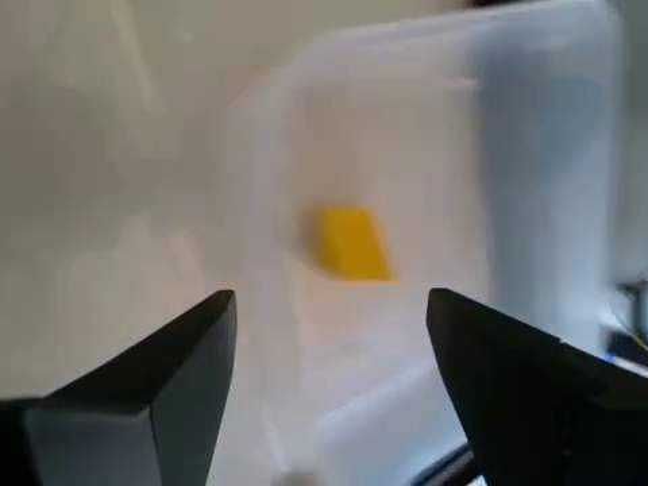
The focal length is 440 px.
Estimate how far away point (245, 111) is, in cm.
18.8
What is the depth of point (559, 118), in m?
0.281
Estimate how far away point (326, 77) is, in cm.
20.2
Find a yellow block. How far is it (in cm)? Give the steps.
Position in the image: (350, 250)
Edge pixels: (353, 207), (353, 278)
Size in the image = 278 − 207 = 71 px
True size ≈ 3.8 cm
Depth = focal length × true size / size in the image = 440 × 3.8 / 71 = 23.5 cm
